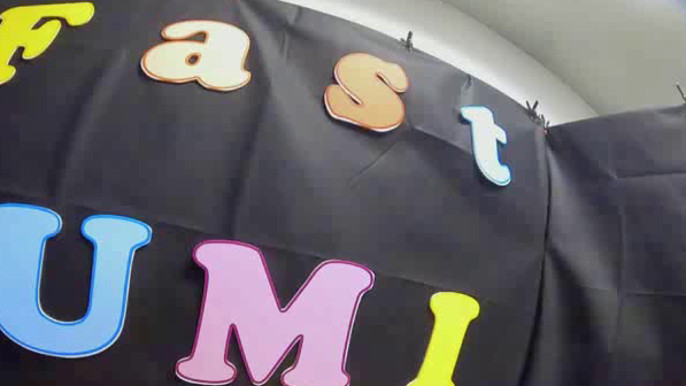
Distance of the point at (x=316, y=269) from camera < 10 inches? Yes or no? No.
Camera-to-point at (x=174, y=80) range? Report lengths in inches. About 29.6 inches.
which one is more distant the point at (x=290, y=344) or the point at (x=359, y=93) The point at (x=359, y=93).
Which is farther away in this picture, the point at (x=468, y=251) or the point at (x=231, y=193)? The point at (x=468, y=251).
Give me the depth of the point at (x=339, y=291). Report lengths in inches. About 29.3 inches.
